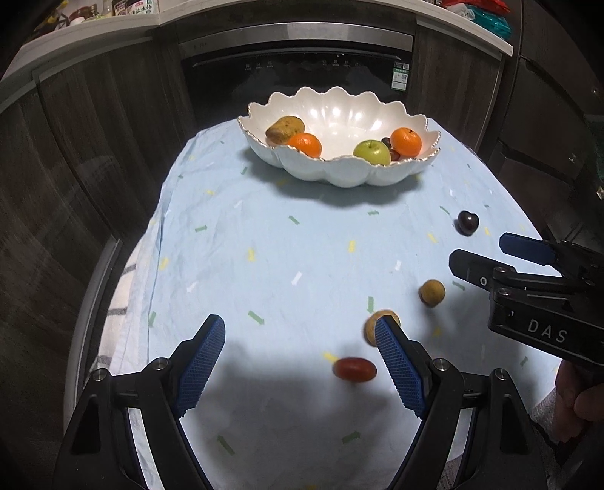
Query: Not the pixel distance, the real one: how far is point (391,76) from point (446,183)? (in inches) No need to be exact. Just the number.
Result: 15
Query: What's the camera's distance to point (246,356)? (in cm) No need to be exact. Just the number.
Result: 16
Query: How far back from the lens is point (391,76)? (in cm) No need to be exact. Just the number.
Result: 43
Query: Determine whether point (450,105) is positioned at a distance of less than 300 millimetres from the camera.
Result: no
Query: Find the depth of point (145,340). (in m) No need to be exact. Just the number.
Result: 0.16
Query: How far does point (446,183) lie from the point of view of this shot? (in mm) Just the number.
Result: 283
